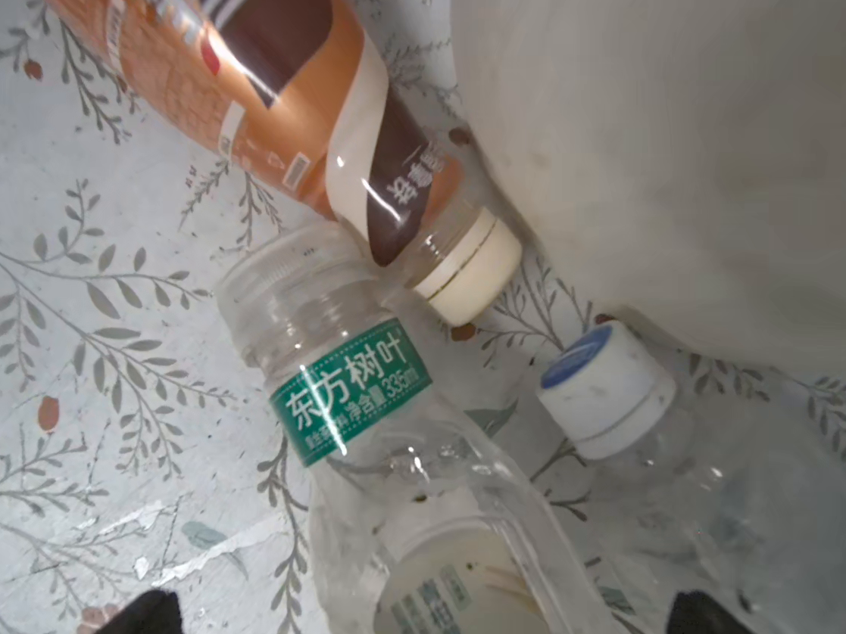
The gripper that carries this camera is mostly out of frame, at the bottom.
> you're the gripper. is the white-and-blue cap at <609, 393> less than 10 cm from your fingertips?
Yep.
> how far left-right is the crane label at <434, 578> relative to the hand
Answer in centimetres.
0.3 cm to the right.
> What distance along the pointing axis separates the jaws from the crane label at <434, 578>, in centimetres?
Looks like 1.0 cm.
